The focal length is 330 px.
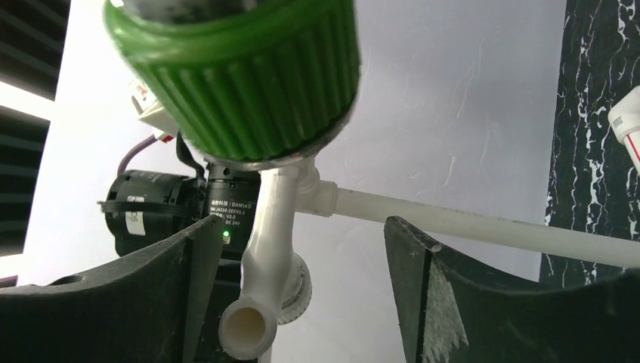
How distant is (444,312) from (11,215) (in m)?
2.398

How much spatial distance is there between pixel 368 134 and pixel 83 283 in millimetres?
574

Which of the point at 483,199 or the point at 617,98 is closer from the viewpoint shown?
the point at 617,98

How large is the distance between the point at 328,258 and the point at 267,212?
0.478 m

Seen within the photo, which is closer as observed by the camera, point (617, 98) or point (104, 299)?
point (104, 299)

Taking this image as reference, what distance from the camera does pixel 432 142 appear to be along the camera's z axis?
0.613 metres

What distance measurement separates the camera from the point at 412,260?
0.108m

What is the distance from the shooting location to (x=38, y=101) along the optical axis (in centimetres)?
183.8

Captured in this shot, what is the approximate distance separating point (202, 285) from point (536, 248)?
11.31 inches

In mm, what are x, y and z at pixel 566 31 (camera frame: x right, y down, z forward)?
(412, -251, 545)

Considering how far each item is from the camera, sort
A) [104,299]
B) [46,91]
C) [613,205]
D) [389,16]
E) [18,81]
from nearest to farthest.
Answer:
[104,299], [613,205], [389,16], [18,81], [46,91]

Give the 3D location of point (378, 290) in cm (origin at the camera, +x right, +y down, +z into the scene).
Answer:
(10.7, 19.9, 59.9)

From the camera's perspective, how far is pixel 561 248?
0.928ft

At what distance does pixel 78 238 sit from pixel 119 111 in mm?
265

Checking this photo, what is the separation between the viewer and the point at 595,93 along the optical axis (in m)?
0.461

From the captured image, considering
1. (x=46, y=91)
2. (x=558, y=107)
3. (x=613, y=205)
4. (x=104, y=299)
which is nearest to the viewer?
(x=104, y=299)

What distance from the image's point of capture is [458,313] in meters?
0.074

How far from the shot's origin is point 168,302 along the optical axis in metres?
0.095

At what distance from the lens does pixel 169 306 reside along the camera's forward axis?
9.6 centimetres

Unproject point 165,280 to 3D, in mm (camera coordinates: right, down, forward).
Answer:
(-45, 28, 94)

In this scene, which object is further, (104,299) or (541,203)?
(541,203)

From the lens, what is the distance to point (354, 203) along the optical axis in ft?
0.946

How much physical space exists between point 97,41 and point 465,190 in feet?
2.593
